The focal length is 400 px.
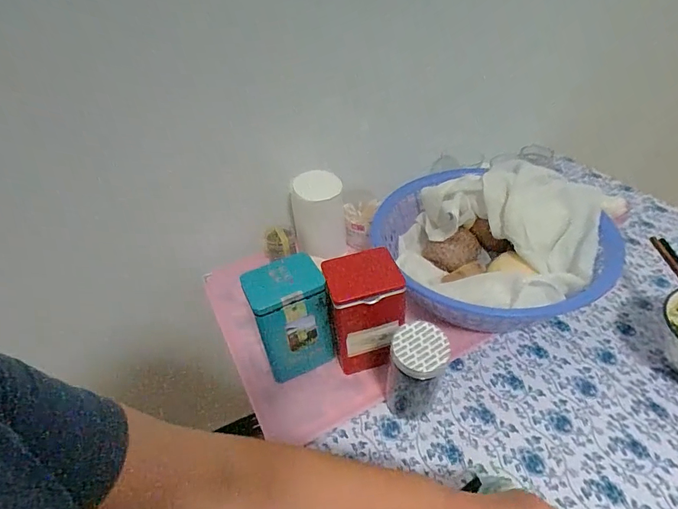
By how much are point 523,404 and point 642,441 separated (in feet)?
0.389

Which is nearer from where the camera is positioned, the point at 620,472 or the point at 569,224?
the point at 620,472

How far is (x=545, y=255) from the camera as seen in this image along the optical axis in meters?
0.554

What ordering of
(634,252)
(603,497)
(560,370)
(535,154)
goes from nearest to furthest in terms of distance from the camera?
(603,497) < (560,370) < (634,252) < (535,154)

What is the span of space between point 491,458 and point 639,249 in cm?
45.1

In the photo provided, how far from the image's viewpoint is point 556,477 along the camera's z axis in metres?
0.410

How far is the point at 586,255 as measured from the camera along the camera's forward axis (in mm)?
543

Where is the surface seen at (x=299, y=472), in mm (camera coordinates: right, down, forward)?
(-31, 171, 316)

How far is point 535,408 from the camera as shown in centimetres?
46.7

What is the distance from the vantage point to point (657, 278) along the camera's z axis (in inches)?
23.93

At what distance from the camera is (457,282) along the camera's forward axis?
0.534 m

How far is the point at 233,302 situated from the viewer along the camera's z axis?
62.6 cm

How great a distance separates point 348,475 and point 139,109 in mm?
484

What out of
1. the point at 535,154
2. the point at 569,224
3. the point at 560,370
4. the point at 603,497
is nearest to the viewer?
the point at 603,497

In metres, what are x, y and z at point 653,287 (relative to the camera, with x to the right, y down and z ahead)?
(0.462, 0.048, 0.593)

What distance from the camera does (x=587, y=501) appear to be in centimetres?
39.2

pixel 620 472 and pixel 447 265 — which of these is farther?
pixel 447 265

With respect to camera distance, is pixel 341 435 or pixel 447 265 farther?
pixel 447 265

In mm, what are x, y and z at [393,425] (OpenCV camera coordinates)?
(62, 197, 463)

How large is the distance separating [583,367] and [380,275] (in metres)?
0.287

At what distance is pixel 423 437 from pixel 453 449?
0.033m

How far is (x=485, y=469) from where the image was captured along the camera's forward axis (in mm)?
420

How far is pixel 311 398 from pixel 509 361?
0.840 feet
